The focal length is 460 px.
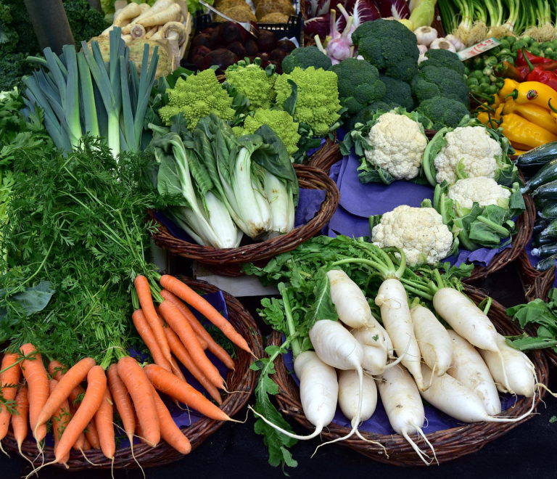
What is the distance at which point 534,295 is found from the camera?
6.39 feet

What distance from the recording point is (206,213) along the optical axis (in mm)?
2064

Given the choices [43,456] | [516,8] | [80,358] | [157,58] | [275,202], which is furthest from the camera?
[516,8]

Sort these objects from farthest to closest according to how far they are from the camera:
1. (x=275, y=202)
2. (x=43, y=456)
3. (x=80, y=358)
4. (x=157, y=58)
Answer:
(x=157, y=58)
(x=275, y=202)
(x=80, y=358)
(x=43, y=456)

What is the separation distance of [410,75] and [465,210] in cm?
126

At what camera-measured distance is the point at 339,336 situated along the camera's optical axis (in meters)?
1.51

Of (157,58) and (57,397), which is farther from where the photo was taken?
(157,58)

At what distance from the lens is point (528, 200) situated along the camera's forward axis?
2.36m

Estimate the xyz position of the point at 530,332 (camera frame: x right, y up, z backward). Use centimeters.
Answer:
(97, -36, -175)

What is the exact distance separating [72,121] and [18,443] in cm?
162

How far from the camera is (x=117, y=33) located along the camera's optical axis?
2.53 m

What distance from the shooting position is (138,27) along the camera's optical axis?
3.35 metres

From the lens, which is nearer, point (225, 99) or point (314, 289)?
point (314, 289)

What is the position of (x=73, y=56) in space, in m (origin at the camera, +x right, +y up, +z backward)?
(-1.08, 0.96, -2.42)

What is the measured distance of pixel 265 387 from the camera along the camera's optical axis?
1.59 m

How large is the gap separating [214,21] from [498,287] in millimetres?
3120

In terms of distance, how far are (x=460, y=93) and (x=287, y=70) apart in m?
1.15

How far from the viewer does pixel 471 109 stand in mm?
3477

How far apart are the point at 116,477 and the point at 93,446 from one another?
7.1 inches

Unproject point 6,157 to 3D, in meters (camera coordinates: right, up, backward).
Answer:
(-1.33, 0.40, -2.25)

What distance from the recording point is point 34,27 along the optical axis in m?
2.90

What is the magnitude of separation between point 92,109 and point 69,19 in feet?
4.89

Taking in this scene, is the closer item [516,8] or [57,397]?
[57,397]
